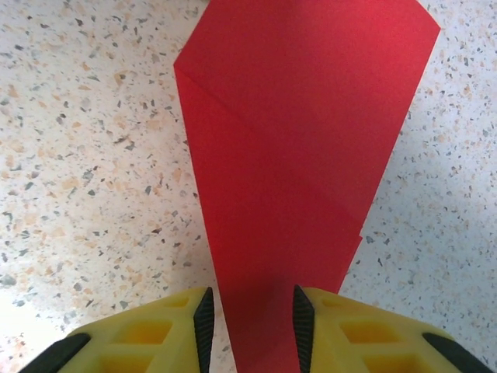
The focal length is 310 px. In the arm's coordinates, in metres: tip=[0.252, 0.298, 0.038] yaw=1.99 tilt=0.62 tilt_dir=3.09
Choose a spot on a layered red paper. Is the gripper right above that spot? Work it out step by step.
Layered red paper: pixel (297, 88)
Where the gripper would land: (232, 284)
Gap right in the image ≈ 0.028 m
Gap up in the image ≈ 0.080 m
Image right, in the arm's axes = (cos(yaw), sin(yaw)) = (cos(1.99), sin(1.99)) = (-0.407, 0.913)
Image up, in the arm's axes = (-sin(yaw), cos(yaw)) = (-0.913, -0.407)
Move = gap right · image right + gap up · image up = 0.028 · (-0.407, 0.913) + 0.080 · (-0.913, -0.407) = (-0.084, -0.007) m
Goal = tip + move = (0.252, 0.298) + (-0.084, -0.007) = (0.168, 0.291) m
Distance to move = √((-0.084)² + (-0.007)²) = 0.084 m
Lined up (within 0.02 m)? 0.084 ≥ 0.02, so no
